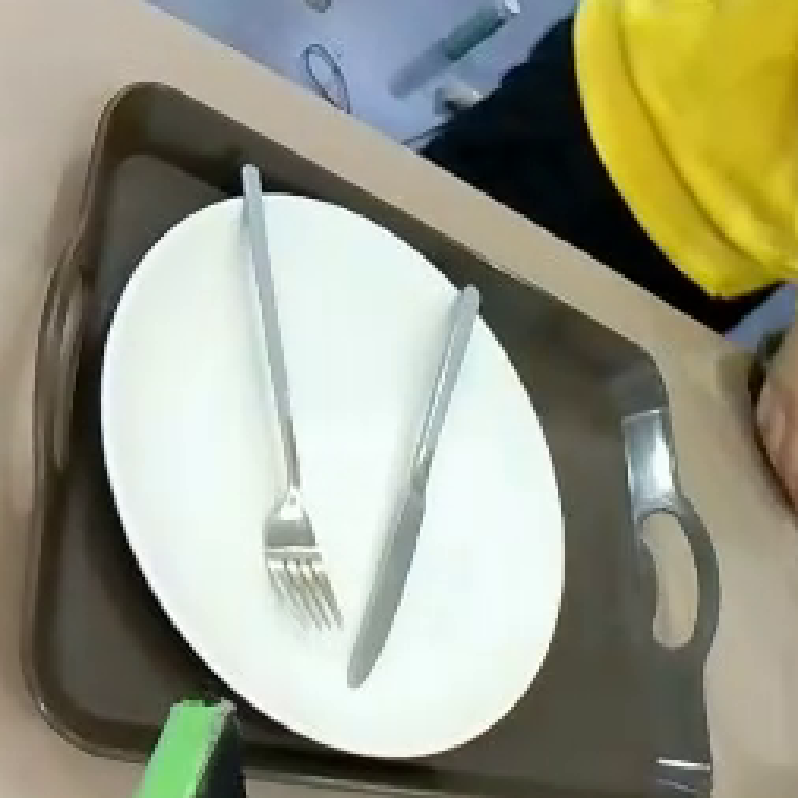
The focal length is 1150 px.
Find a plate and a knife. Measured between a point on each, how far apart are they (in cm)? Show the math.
Plate: at (187, 408), depth ≈ 43.6 cm
Knife: at (399, 556), depth ≈ 49.8 cm
Difference in the image plane ≈ 10.0 cm
Depth difference = 49.8 - 43.6 = 6.2 cm
Straight-line distance = sqrt(difference in the image plane^2 + depth difference^2) = sqrt(10.0^2 + 6.2^2) = 11.8 cm
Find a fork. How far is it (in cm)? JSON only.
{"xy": [291, 550], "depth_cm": 45.2}
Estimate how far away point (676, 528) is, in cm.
71.6
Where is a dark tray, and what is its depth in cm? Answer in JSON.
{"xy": [607, 736], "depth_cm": 58.1}
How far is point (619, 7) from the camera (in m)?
0.813
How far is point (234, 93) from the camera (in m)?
0.539
